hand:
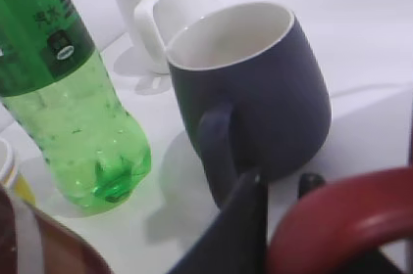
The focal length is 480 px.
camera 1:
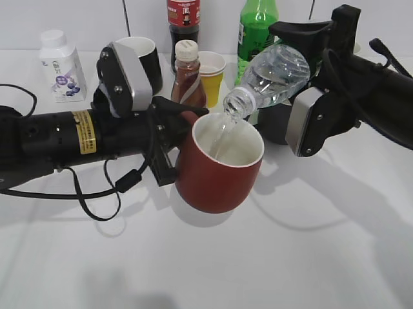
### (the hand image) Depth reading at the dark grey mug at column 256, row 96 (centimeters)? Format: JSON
{"estimate_cm": 25.0}

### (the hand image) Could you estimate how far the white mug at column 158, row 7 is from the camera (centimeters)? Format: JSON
{"estimate_cm": 40.4}

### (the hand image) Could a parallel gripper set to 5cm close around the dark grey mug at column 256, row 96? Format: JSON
{"estimate": false}

